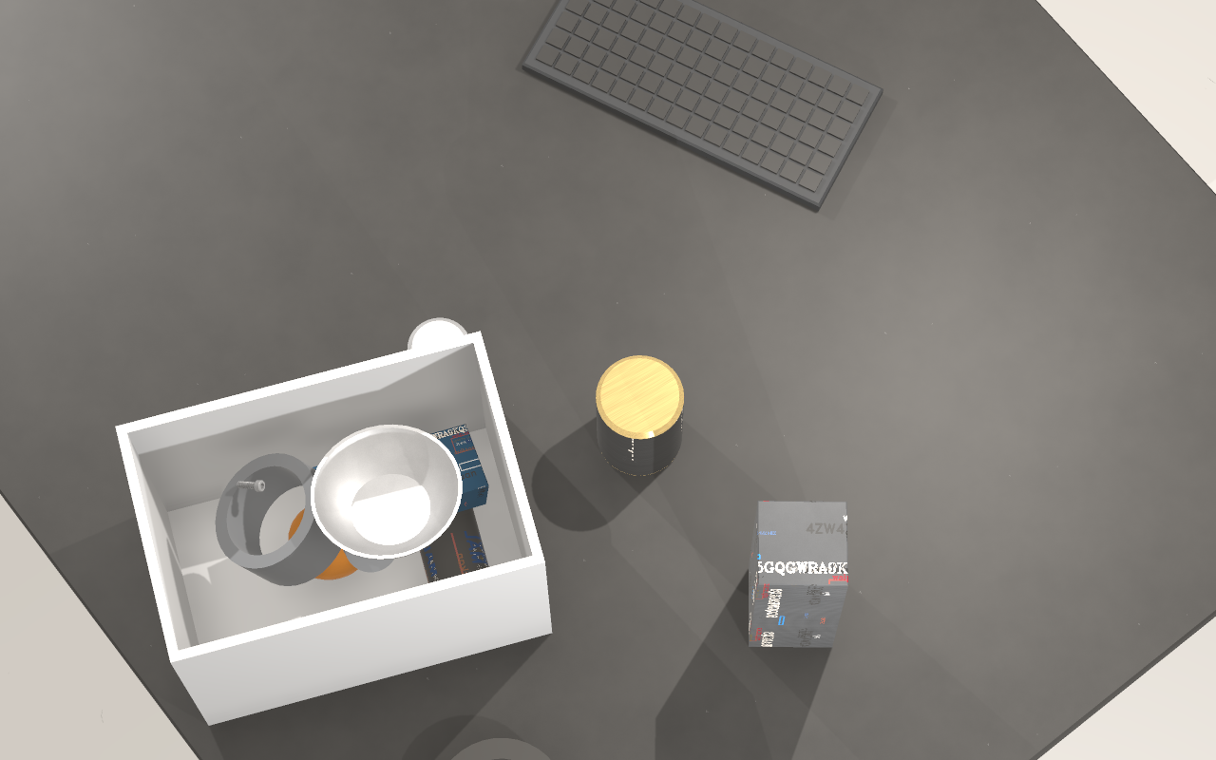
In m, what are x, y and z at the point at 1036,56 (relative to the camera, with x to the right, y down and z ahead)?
(0.391, -0.295, 2.699)

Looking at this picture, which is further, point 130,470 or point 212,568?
point 212,568

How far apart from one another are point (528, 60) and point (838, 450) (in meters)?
0.46

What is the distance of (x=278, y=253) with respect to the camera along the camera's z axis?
2.64 m

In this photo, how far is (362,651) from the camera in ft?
7.91

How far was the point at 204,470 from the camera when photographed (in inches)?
97.88

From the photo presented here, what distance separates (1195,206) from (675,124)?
0.47 metres

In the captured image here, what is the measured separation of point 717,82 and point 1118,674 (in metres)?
0.64

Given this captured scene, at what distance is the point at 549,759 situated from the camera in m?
2.46

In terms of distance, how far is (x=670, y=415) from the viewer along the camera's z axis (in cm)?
247.1

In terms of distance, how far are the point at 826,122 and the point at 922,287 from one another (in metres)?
0.17

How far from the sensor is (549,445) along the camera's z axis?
101.54 inches

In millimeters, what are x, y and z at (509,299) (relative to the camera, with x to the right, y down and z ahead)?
(-87, -71, 2624)

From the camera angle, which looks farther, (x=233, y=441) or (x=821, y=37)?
(x=821, y=37)

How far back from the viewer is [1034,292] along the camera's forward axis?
2.62 metres

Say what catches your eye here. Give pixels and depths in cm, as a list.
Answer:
- bolt (252, 485): 240.6 cm
- can (639, 415): 247.1 cm

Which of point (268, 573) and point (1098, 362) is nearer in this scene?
point (268, 573)

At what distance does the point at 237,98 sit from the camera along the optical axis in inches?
105.95
